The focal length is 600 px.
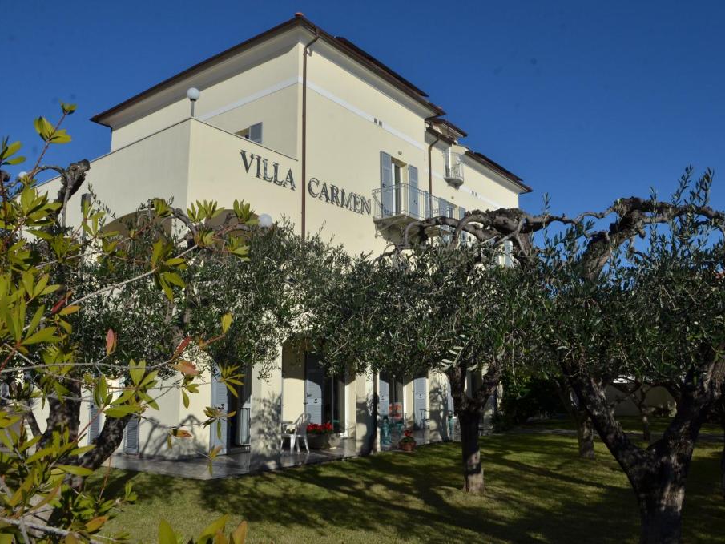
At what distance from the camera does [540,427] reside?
23.4 m

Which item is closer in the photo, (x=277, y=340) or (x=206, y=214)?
(x=206, y=214)

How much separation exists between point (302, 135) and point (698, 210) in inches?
410

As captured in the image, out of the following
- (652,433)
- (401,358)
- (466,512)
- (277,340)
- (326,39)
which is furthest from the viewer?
(652,433)

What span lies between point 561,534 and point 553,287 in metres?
4.25

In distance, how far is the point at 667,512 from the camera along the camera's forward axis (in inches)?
228

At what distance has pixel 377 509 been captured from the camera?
961cm

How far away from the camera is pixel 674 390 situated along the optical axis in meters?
7.63

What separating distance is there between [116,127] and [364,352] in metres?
14.3

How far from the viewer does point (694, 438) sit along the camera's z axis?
5.88 metres

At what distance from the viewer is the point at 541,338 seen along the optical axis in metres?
5.42

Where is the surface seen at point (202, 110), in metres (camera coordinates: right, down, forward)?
(-4.46, -4.51, 16.97)

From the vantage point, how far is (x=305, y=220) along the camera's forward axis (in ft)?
47.7

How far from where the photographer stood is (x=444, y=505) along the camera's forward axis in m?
9.90

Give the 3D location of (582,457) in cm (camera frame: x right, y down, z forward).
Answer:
(539, 454, 1469)

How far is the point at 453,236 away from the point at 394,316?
127cm

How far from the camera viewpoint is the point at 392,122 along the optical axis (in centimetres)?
1789

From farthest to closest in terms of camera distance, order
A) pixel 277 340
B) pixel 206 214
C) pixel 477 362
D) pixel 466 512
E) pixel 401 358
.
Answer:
pixel 277 340
pixel 466 512
pixel 401 358
pixel 477 362
pixel 206 214

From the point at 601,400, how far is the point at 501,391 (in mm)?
17730

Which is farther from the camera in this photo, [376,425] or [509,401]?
[509,401]

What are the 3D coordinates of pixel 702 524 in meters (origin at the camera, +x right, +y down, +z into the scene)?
(4.90, 3.64, 8.58)

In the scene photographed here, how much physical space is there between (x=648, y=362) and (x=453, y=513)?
526 centimetres
